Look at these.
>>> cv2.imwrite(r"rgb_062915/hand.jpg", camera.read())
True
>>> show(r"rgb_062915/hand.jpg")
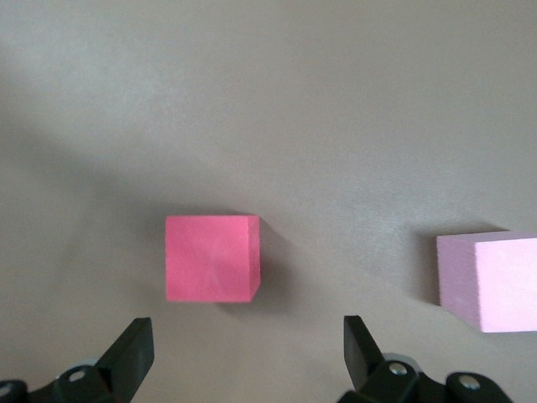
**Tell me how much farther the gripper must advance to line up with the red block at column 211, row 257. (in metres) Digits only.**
0.064

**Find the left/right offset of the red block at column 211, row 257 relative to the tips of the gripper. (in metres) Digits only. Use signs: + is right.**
-0.029

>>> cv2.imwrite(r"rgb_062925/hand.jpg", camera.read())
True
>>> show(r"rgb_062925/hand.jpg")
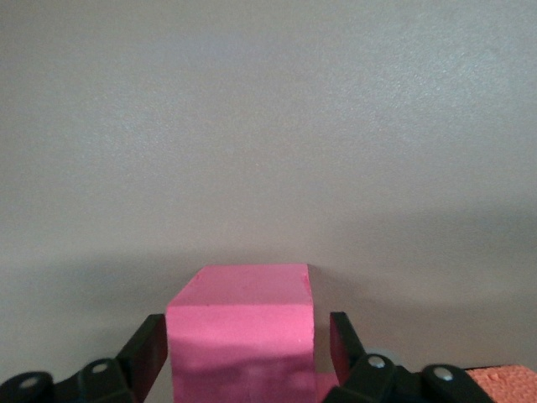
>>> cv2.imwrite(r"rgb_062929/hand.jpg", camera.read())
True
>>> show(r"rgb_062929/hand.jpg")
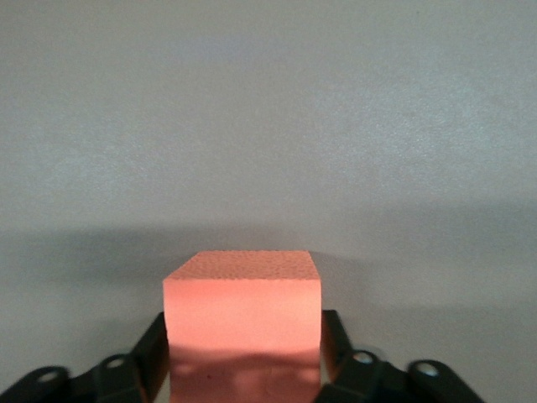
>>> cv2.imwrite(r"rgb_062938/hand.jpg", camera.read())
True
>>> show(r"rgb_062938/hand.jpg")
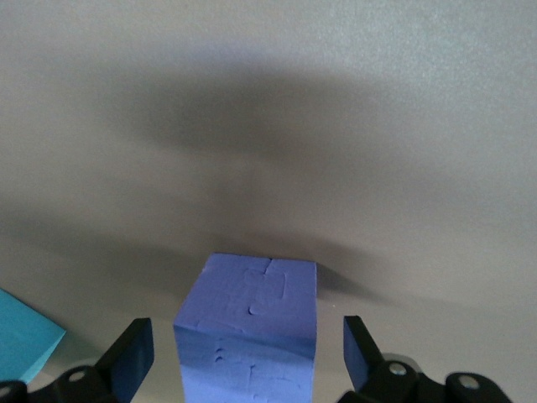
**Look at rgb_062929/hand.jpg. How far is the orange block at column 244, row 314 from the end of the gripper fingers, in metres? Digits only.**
0.048

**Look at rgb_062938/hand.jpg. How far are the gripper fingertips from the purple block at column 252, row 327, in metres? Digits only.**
0.029

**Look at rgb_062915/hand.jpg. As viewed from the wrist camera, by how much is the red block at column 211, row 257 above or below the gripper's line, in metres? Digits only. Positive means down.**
-0.015

